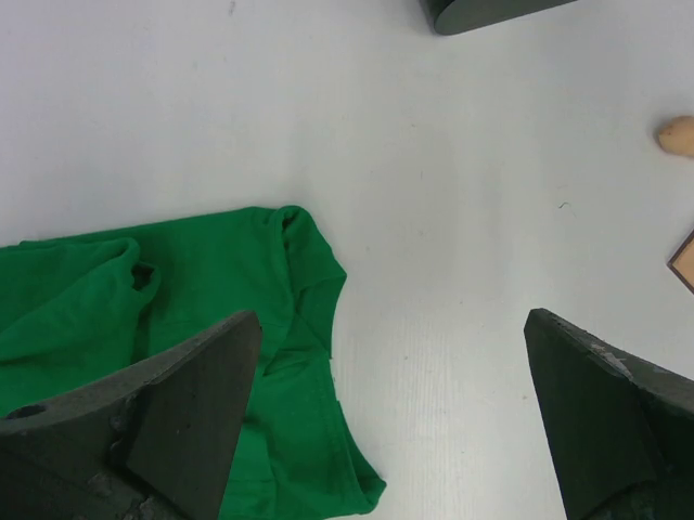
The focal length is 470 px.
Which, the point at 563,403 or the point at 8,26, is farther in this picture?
the point at 8,26

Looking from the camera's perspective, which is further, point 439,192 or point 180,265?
point 439,192

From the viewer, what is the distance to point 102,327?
0.871 ft

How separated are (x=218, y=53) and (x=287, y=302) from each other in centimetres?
18.6

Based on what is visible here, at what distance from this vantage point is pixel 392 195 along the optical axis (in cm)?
35.3

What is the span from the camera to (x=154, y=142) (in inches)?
13.33

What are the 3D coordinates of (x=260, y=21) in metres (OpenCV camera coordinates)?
(-0.062, -0.176, 0.352)

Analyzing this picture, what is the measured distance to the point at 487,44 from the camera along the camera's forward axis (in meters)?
0.369

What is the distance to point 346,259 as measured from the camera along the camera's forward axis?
0.347 m

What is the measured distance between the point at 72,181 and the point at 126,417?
0.301 meters

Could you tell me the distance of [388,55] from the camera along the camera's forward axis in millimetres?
360

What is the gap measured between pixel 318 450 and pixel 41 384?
6.59 inches

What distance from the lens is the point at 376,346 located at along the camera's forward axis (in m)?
0.345

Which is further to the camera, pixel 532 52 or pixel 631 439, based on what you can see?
pixel 532 52

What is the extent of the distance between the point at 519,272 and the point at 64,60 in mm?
358

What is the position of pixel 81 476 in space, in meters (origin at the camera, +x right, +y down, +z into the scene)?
(-0.037, 0.030, 0.069)

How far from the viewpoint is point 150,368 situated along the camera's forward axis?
0.331ft

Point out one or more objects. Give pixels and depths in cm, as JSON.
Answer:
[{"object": "green cloth", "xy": [203, 314], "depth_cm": 31.9}]
